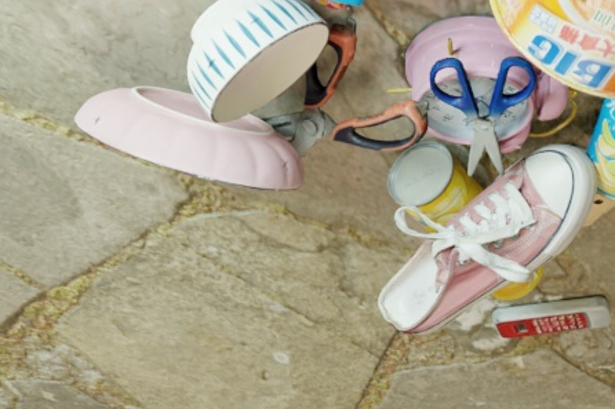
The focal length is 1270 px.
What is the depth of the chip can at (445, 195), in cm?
124.4
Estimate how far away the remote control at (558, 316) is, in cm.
147.7
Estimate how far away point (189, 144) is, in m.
1.028
